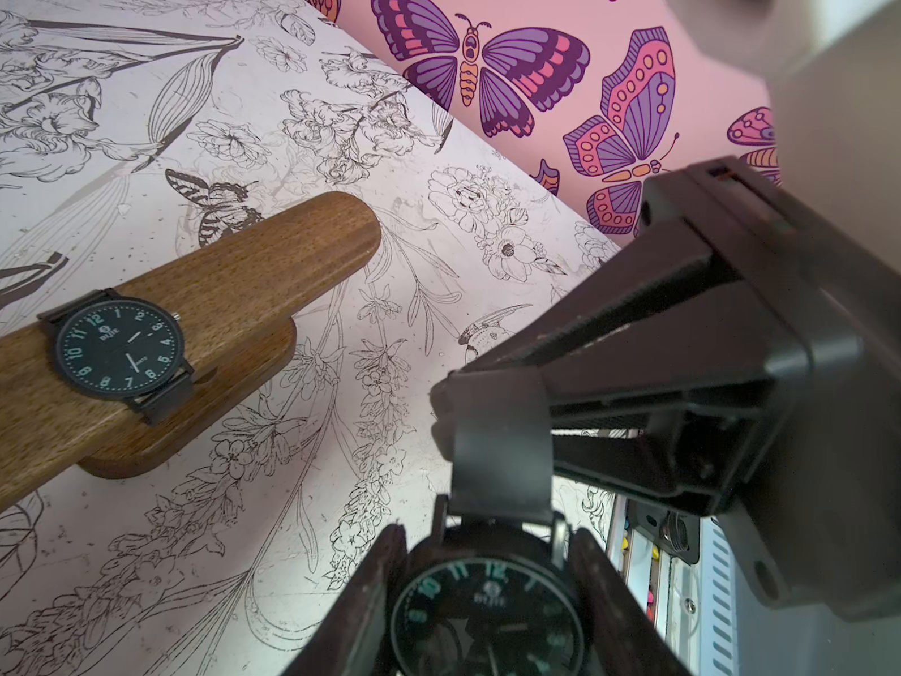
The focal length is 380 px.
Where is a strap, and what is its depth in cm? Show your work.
Location: (501, 482)
Edges: (454, 448), (552, 445)
Size in pixels = sqrt((552 - 454)^2 + (448 - 445)^2) = 98 px
True size ≈ 2.1 cm
Distance = focal length * true size / size in pixels = 380 * 2.1 / 98 = 8.1 cm
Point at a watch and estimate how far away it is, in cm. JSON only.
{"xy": [116, 337], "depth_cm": 15.8}
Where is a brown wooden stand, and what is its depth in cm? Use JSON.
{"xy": [236, 288], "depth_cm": 19.9}
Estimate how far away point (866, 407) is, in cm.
7.1
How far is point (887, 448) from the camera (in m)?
0.07
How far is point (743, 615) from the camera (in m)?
0.33
